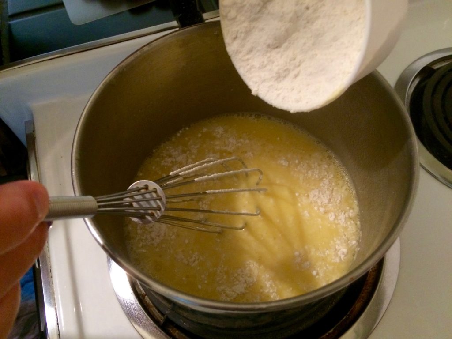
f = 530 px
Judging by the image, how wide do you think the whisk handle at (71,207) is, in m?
0.012 meters
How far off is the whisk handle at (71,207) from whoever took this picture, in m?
0.291 meters
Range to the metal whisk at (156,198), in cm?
36.3 centimeters
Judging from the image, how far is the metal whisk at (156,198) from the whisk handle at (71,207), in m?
0.081 meters
